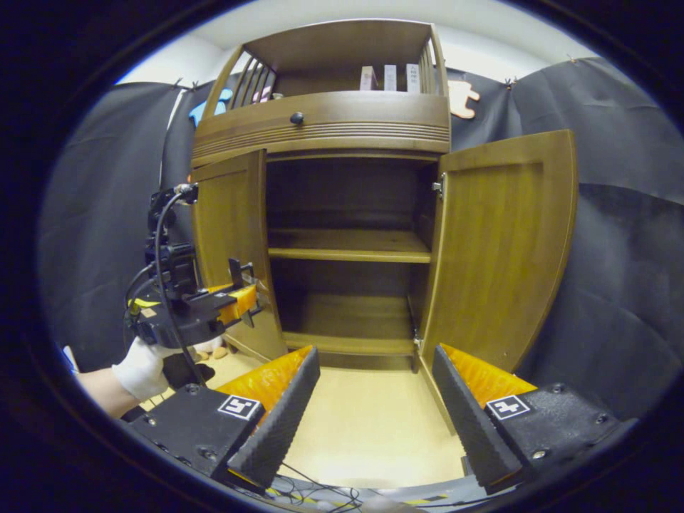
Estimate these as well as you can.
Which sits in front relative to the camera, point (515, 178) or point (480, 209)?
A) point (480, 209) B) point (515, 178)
B) point (515, 178)
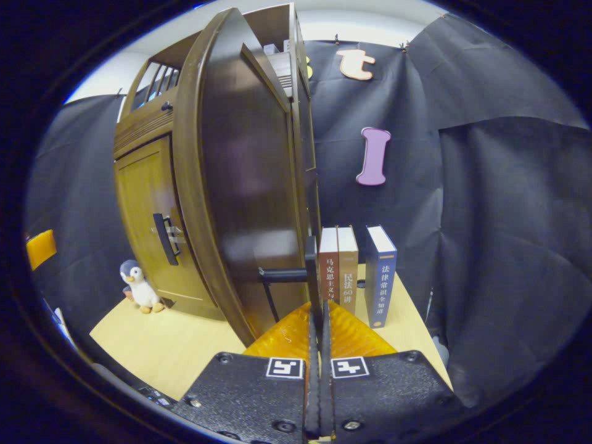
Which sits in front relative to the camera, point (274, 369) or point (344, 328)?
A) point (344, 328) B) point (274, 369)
B) point (274, 369)
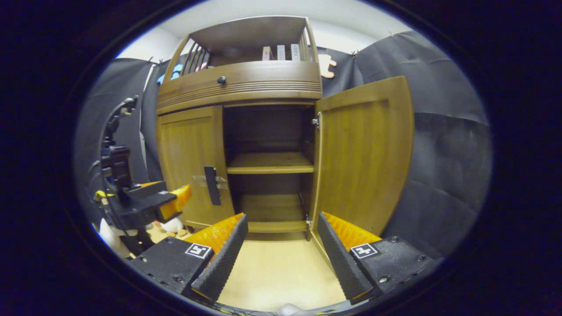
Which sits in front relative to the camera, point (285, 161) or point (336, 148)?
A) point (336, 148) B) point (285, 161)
A) point (336, 148)
